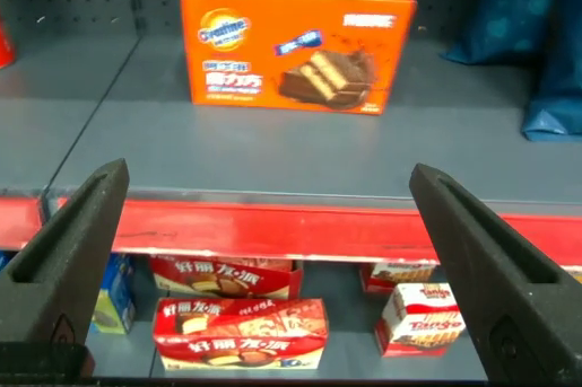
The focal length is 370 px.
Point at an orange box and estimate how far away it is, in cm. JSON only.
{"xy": [294, 42], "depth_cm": 29.6}
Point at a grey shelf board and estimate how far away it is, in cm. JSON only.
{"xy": [216, 154], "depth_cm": 29.4}
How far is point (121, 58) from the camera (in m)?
0.431
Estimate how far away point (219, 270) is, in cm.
57.8
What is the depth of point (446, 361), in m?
0.563
